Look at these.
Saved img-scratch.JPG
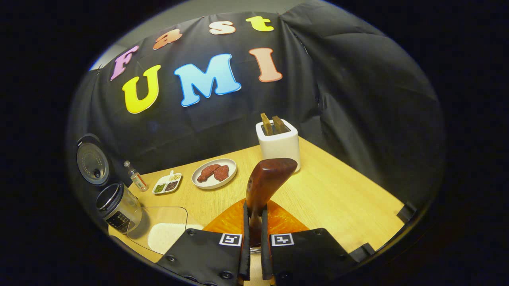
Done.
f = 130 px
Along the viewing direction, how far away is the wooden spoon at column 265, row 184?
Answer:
87 millimeters
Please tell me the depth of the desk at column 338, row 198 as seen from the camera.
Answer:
282 millimeters
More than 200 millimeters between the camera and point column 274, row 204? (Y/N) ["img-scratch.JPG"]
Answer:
N
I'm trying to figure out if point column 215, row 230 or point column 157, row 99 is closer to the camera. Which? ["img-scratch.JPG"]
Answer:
point column 215, row 230
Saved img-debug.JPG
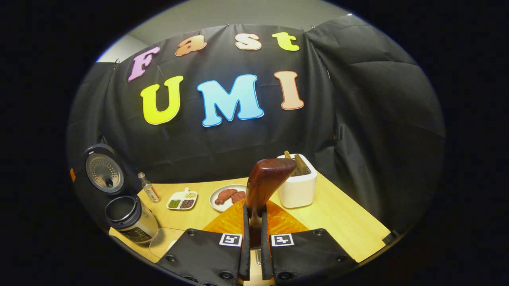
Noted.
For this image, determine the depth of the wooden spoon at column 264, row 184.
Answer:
87 millimeters
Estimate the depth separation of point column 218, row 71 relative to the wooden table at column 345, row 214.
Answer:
317 millimeters
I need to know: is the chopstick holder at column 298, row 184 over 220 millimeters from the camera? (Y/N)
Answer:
Y
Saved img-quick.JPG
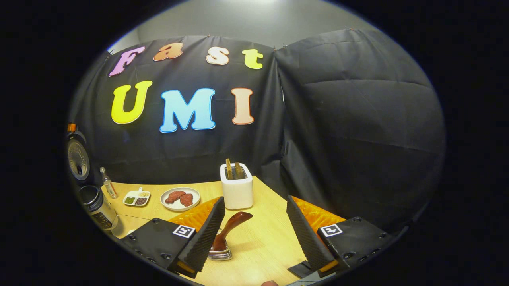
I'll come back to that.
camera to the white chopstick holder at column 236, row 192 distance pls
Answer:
448 millimeters
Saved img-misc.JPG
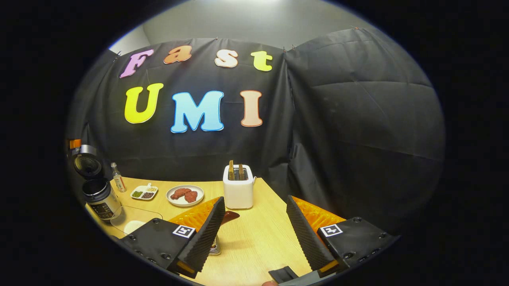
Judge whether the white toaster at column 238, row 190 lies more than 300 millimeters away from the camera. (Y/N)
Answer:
Y
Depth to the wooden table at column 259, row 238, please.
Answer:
320 millimeters
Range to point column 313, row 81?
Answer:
746 millimeters
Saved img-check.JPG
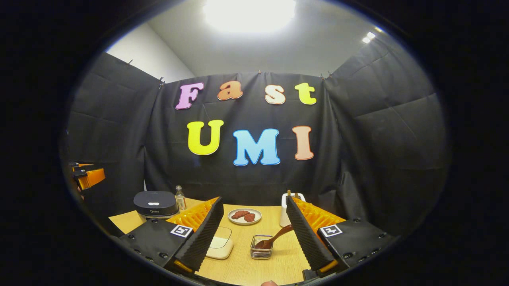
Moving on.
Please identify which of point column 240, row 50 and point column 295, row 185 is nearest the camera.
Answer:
point column 295, row 185
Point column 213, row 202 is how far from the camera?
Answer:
122 millimeters
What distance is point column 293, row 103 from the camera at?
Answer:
1091 millimeters
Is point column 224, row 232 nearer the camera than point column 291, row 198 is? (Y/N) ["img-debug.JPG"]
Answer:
Y
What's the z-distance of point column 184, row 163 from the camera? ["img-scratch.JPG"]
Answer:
723 millimeters
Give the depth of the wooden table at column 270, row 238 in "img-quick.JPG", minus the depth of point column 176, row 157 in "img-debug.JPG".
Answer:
-373 millimeters
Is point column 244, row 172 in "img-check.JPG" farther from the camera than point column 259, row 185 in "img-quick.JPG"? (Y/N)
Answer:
Y
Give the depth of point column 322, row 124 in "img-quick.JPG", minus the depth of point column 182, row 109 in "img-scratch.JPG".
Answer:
109 millimeters
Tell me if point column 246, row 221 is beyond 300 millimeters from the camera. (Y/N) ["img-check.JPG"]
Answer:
Y
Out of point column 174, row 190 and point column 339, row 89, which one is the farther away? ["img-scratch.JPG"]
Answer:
point column 339, row 89
